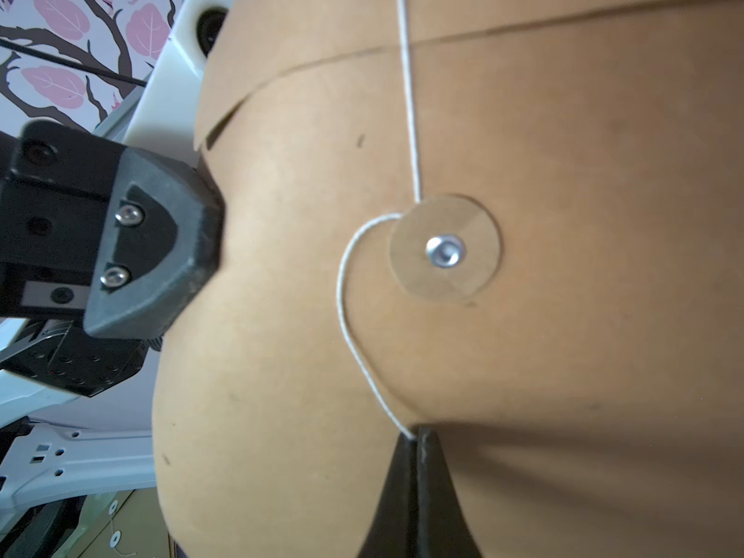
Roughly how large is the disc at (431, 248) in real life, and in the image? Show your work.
Actual size: about 2.6 cm
Edge pixels: (389, 248), (501, 248)
Apparent size = 501 - 389 = 112 px
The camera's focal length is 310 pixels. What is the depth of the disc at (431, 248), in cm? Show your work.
Distance = focal length * actual size / apparent size = 310 * 2.6 / 112 = 7.2 cm
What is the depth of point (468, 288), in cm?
7.5
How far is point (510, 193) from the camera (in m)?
0.068
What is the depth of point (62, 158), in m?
0.097
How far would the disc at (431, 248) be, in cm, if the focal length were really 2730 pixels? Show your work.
Distance = focal length * actual size / apparent size = 2730 * 2.6 / 112 = 63.4 cm
